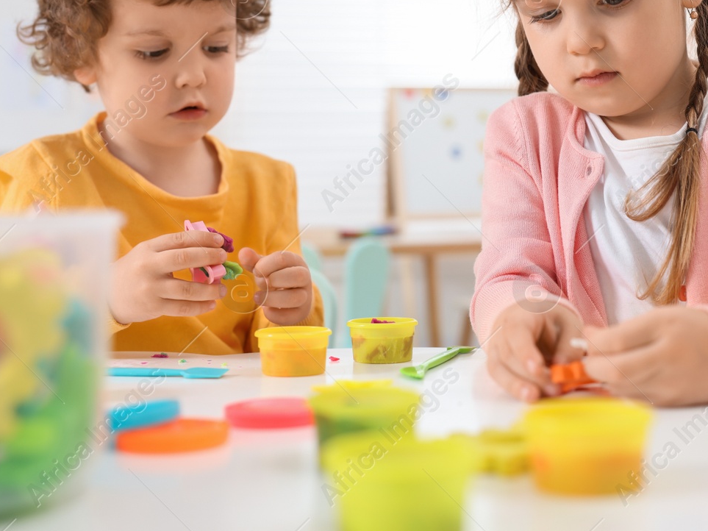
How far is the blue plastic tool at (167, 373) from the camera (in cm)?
76.5
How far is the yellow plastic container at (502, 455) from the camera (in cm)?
43.6
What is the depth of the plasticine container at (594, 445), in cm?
40.9
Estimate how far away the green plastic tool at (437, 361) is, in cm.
78.3
